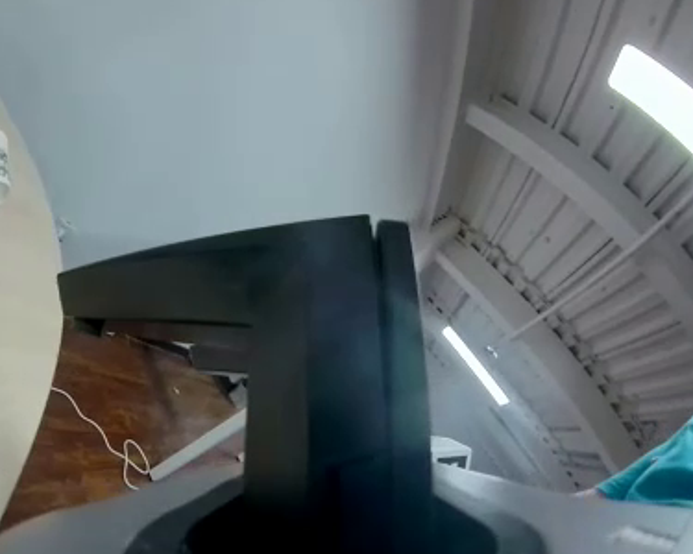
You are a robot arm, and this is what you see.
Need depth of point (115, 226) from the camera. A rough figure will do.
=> 1.0 m.
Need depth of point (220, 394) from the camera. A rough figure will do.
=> 2.0 m.
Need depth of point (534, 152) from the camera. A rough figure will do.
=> 1.4 m.
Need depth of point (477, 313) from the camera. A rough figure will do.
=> 3.3 m.
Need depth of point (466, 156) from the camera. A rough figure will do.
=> 2.1 m.
